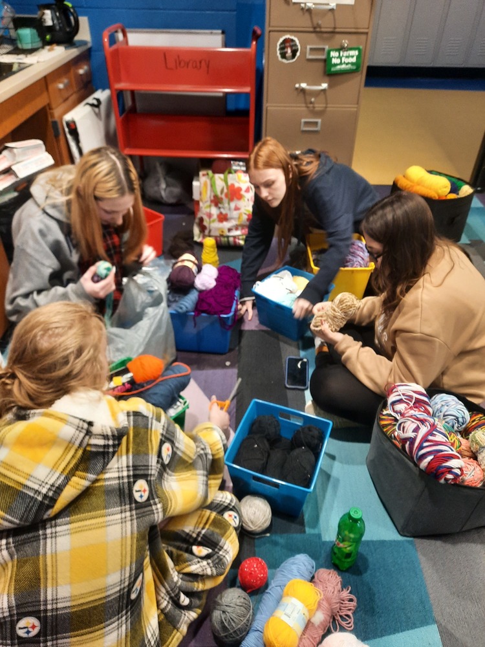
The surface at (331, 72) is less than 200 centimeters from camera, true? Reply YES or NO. NO
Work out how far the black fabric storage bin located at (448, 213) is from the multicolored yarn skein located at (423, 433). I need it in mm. Roughly 1482 millimeters in a straight line.
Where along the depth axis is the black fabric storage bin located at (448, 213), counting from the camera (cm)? It's 292.3 centimeters away.
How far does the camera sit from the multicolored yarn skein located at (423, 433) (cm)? Depth: 175.1 centimeters.
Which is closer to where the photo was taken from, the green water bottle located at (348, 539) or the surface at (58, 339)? Should be the surface at (58, 339).
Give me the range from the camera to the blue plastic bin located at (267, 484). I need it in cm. It's about 189.8 centimeters away.
